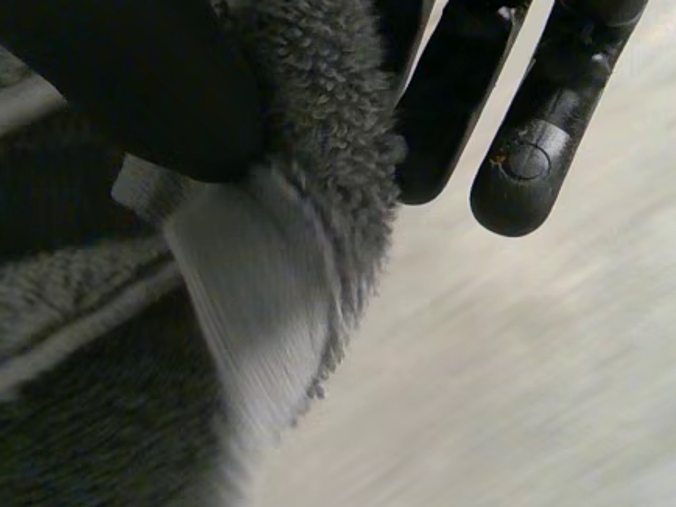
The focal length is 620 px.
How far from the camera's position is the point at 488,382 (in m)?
0.552

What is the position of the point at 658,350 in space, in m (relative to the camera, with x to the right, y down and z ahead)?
(0.288, 0.086, 0.560)

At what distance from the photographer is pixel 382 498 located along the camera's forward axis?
20.92 inches

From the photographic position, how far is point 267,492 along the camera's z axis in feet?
1.757

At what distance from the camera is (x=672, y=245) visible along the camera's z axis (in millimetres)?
578

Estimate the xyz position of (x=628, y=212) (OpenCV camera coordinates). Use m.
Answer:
(0.274, -0.039, 0.582)

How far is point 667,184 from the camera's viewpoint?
588mm

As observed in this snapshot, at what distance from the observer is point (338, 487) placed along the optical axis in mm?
534

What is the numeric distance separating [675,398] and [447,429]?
0.204 metres

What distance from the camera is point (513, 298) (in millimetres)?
568

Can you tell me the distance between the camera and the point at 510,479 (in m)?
0.534

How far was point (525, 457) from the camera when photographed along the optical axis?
538 millimetres

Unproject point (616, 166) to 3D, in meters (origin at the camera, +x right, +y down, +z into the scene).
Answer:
(0.267, -0.084, 0.590)
